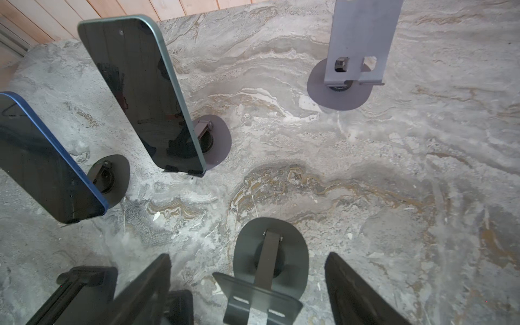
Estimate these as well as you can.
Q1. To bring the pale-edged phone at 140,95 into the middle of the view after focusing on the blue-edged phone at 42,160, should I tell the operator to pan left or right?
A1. right

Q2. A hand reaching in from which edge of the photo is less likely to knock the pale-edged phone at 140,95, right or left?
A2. right

